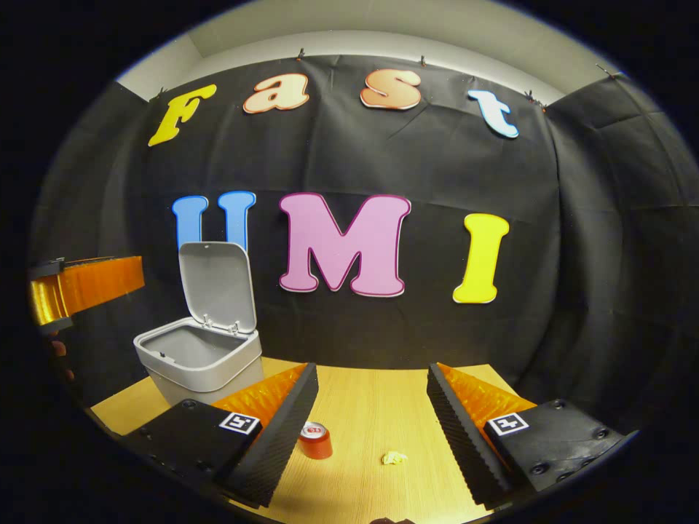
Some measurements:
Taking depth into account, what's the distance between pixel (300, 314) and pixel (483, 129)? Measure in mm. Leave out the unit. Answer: 1004
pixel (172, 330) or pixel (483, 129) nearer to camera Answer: pixel (172, 330)
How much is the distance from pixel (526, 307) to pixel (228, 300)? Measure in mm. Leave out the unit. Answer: 966
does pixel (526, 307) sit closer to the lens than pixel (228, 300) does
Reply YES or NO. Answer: NO.
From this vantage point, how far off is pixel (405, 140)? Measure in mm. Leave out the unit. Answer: 640
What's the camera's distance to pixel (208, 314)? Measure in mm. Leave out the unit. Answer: 421
